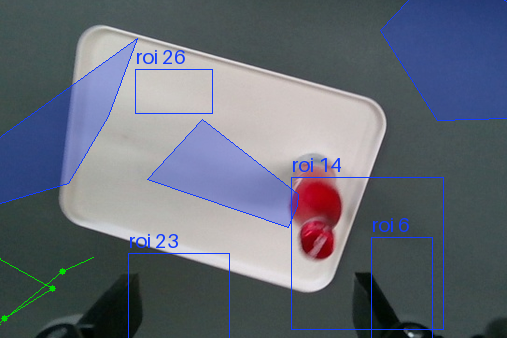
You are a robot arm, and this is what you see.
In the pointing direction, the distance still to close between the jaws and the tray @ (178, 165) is 31.1 cm.
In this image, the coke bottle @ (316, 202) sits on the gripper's right.
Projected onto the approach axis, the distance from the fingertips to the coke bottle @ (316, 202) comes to 17.1 cm.
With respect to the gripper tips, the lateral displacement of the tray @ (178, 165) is 10.4 cm to the left.
